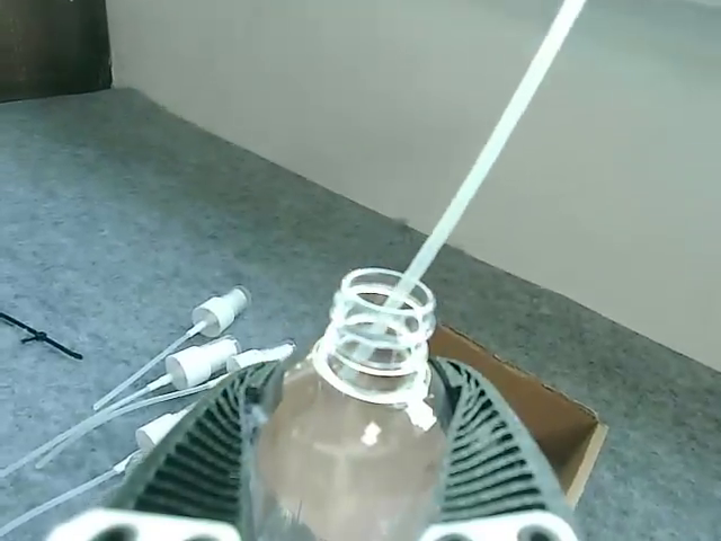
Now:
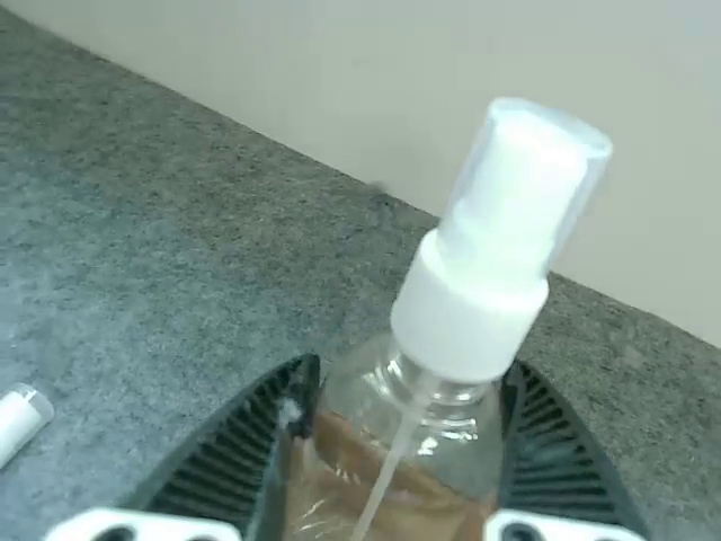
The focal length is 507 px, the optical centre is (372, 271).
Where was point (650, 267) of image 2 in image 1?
[555, 264]
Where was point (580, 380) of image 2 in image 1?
[513, 320]
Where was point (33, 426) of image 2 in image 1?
[239, 306]
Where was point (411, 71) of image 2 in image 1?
[422, 155]
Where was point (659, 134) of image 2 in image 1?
[551, 189]
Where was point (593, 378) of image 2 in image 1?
[521, 319]
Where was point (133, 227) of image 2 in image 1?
[263, 232]
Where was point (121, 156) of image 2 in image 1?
[249, 196]
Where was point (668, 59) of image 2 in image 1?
[551, 151]
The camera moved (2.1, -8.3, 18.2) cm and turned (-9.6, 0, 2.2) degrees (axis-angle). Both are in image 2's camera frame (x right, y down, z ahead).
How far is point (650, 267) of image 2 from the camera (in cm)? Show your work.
Same point in image 1: (555, 264)
Lens distortion: small
With the camera's turn undone = (555, 264) rotated by (9.6, 0, -2.2) degrees = (556, 171)
Parallax in y = 171 - 267 = -96 px
Pixels from centre = 171 - 271 = -100 px
Depth = (focal length * move down - pixels from centre * move ahead) / parallax = (507 * (-8.3) - (-100) * 18.2) / (-96) = (-4208.1 - (-1820)) / (-96) = -2388.1 / (-96) = 24.9 cm
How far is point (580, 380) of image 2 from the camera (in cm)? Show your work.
Same point in image 1: (513, 320)
Lens distortion: small
With the camera's turn undone = (513, 320) rotated by (9.6, 0, -2.2) degrees = (513, 229)
Parallax in y = 229 - 380 = -151 px
Pixels from centre = 229 - 271 = -42 px
Depth = (focal length * move down - pixels from centre * move ahead) / parallax = (507 * (-8.3) - (-42) * 18.2) / (-151) = (-4208.1 - (-764.4)) / (-151) = -3443.7 / (-151) = 22.8 cm
